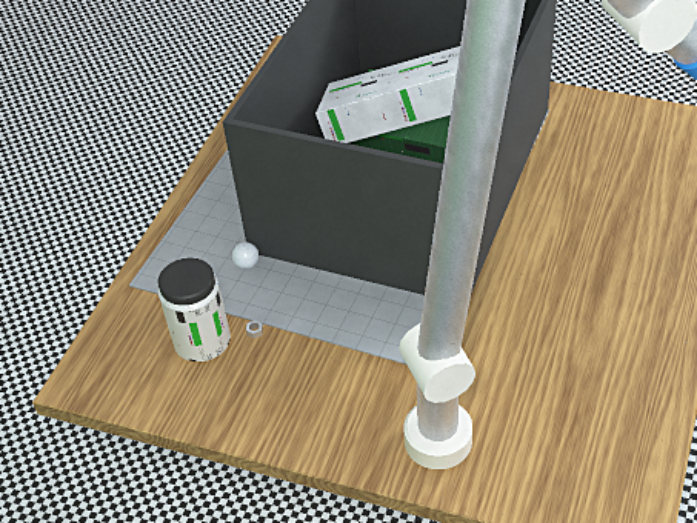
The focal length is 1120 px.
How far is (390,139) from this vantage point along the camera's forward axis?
5.009ft

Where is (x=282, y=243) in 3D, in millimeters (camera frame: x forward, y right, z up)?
(1439, -84, 23)

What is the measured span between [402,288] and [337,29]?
40.5cm

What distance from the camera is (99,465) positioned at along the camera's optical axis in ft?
6.935

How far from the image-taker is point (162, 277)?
1297 mm

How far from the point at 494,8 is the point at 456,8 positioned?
29.31 inches

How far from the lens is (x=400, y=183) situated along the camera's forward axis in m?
1.279

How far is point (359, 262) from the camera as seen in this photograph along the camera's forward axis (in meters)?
1.407

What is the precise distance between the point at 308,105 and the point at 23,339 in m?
1.078

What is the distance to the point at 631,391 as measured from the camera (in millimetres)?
1284

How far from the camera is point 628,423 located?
1254mm

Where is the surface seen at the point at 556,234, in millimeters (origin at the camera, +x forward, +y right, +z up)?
(1465, 274, 36)

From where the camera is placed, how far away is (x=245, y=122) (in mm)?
1316

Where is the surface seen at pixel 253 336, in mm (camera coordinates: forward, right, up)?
(1376, -117, -91)

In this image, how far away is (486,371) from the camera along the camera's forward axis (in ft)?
4.328

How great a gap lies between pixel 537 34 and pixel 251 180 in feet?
1.350

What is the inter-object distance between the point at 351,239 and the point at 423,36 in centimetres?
39.4
